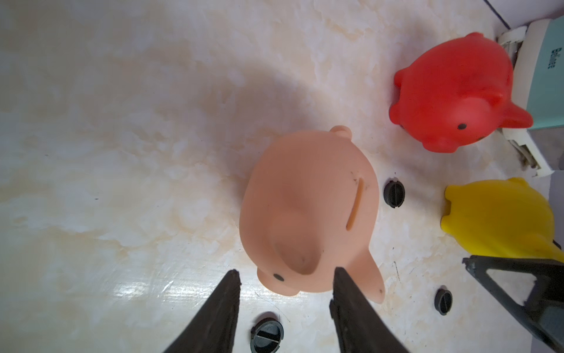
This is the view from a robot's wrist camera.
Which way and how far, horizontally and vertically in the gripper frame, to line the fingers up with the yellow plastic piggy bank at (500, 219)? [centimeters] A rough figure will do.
right by 28 centimeters, then down by 8 centimeters

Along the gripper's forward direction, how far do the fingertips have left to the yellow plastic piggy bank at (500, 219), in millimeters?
138 millimeters

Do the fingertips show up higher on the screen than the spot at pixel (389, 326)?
yes

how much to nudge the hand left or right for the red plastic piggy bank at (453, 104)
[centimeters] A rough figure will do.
right by 17 centimeters

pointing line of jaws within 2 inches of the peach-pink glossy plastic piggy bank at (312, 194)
yes

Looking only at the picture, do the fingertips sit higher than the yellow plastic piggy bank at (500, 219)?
no

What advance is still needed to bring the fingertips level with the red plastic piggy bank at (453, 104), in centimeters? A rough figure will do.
14 centimeters

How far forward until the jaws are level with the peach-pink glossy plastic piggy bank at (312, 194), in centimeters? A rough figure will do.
3 centimeters

